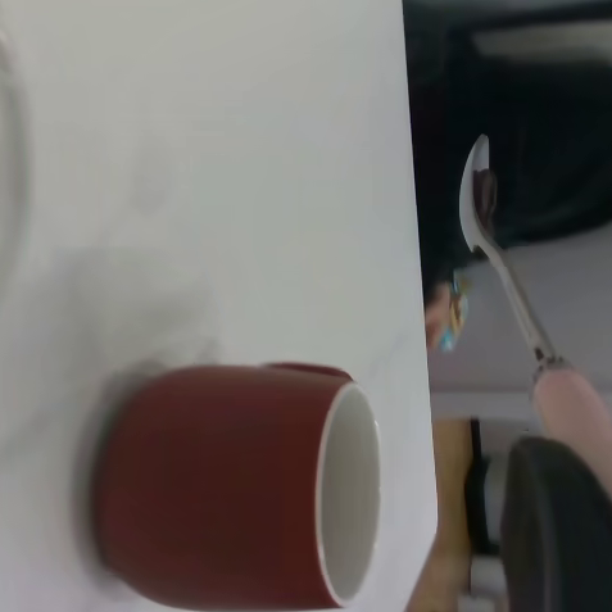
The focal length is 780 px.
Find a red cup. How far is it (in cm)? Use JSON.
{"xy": [231, 493], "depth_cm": 26.0}
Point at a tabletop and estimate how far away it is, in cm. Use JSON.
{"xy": [207, 168], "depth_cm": 37.7}
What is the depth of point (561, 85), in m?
1.062
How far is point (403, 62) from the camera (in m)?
0.768
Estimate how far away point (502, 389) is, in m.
1.712
